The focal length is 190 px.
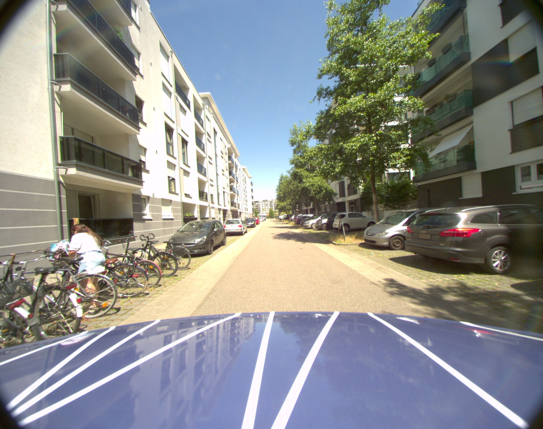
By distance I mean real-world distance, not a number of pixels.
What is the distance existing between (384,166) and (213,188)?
65.4 ft

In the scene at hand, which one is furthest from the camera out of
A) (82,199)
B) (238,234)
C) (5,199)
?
(238,234)

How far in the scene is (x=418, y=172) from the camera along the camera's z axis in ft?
26.3

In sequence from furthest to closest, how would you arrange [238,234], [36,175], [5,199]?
1. [238,234]
2. [36,175]
3. [5,199]

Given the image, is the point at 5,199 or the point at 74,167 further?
the point at 74,167

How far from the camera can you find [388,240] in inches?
277

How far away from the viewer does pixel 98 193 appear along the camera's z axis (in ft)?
31.3

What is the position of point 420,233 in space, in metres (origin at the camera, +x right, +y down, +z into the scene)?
(3.87, 0.45, 4.99)

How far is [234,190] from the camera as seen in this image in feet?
116

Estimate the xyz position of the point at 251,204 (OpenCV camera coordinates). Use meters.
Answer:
(-8.02, -4.70, 74.32)

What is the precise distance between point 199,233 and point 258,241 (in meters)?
4.78

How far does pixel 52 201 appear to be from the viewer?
6.22 m

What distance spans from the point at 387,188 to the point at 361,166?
408 inches

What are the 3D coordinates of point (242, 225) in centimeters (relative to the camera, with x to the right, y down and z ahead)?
(-253, 79, 1615)

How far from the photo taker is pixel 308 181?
20383mm

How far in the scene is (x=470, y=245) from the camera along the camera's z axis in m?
4.10

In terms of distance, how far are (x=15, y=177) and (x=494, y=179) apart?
1840 centimetres

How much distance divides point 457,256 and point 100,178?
455 inches

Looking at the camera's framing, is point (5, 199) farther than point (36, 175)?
No

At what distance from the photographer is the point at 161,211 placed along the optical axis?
1264cm

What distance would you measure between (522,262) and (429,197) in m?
10.7

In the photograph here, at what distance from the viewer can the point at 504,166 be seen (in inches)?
343
